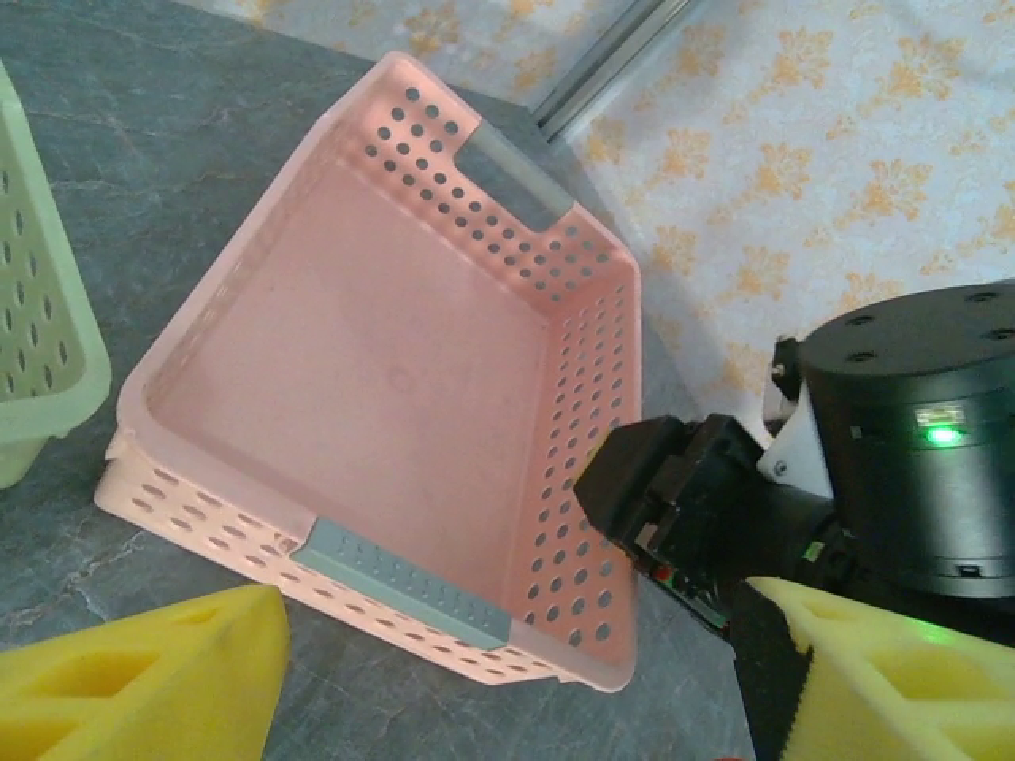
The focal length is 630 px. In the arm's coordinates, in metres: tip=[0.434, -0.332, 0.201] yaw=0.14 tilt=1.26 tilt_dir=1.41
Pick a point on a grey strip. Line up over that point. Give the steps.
Grey strip: at (337, 554)
Spot straight below the gripper: (142, 757)
Offset right in the picture: about 0.017 m
Offset up in the picture: about 0.047 m
Picture right, in the arm's axes = (cos(yaw), sin(yaw)) = (cos(0.14), sin(0.14)) = (0.990, 0.140)
Picture up, in the arm's axes = (-sin(yaw), cos(yaw)) = (-0.140, 0.990)
Move = offset right * picture right + offset up * picture up = 0.017 * (0.990, 0.140) + 0.047 * (-0.140, 0.990) = (0.010, 0.049) m
New position = tip + move = (0.434, -0.332) + (0.010, 0.049) = (0.444, -0.283) m
Distance to move = sqrt(0.010^2 + 0.049^2) = 0.050 m
Lined up already (within 0.02 m)? 0.050 >= 0.02, so no
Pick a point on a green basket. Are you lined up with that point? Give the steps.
Green basket: at (54, 360)
Spot straight below the gripper: (142, 757)
Offset right in the picture: about -0.074 m
Offset up in the picture: about 0.085 m
Picture right, in the arm's axes = (cos(yaw), sin(yaw)) = (cos(0.14), sin(0.14)) = (0.990, 0.140)
Picture up, in the arm's axes = (-sin(yaw), cos(yaw)) = (-0.140, 0.990)
Move = offset right * picture right + offset up * picture up = -0.074 * (0.990, 0.140) + 0.085 * (-0.140, 0.990) = (-0.085, 0.074) m
New position = tip + move = (0.434, -0.332) + (-0.085, 0.074) = (0.349, -0.258) m
Distance to move = sqrt((-0.085)^2 + 0.074^2) = 0.113 m
Lined up (within 0.02 m)? 0.113 >= 0.02, so no
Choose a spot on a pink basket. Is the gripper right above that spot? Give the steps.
Pink basket: at (365, 419)
Spot straight below the gripper: (142, 757)
Offset right in the picture: about 0.049 m
Offset up in the picture: about 0.151 m
Picture right, in the arm's axes = (cos(yaw), sin(yaw)) = (cos(0.14), sin(0.14)) = (0.990, 0.140)
Picture up, in the arm's axes = (-sin(yaw), cos(yaw)) = (-0.140, 0.990)
Move = offset right * picture right + offset up * picture up = 0.049 * (0.990, 0.140) + 0.151 * (-0.140, 0.990) = (0.027, 0.156) m
New position = tip + move = (0.434, -0.332) + (0.027, 0.156) = (0.461, -0.176) m
Distance to move = sqrt(0.027^2 + 0.156^2) = 0.158 m
Lined up (within 0.02 m)? 0.158 >= 0.02, so no
